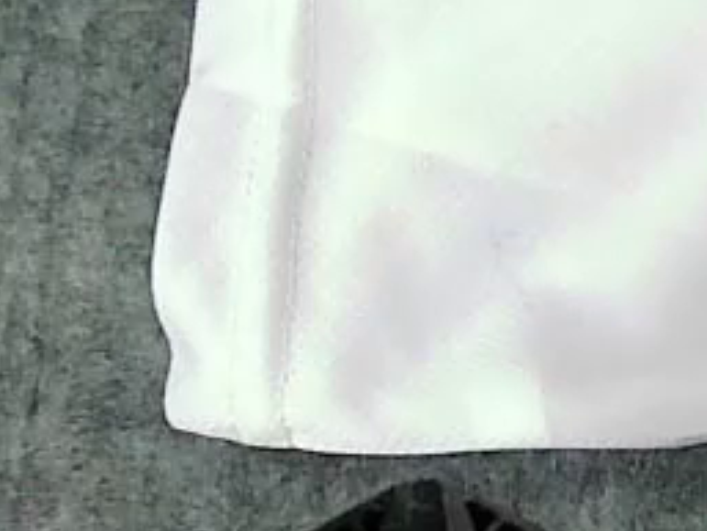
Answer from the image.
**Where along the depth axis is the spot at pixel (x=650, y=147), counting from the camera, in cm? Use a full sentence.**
From where the picture was taken, the spot at pixel (x=650, y=147) is about 18.1 cm away.

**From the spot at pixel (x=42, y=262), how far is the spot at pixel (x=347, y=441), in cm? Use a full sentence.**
A string stretched from the spot at pixel (x=42, y=262) to the spot at pixel (x=347, y=441) would measure 5.6 cm.

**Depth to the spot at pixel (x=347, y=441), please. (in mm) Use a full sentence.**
Seen from the camera, the spot at pixel (x=347, y=441) lies at a depth of 185 mm.

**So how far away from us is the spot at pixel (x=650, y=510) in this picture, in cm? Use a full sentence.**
The camera sees the spot at pixel (x=650, y=510) at a depth of 19.4 cm.

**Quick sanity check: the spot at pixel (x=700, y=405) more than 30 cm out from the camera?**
No

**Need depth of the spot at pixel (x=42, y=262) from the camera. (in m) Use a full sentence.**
Measured from the camera, the spot at pixel (x=42, y=262) is 0.201 m away.

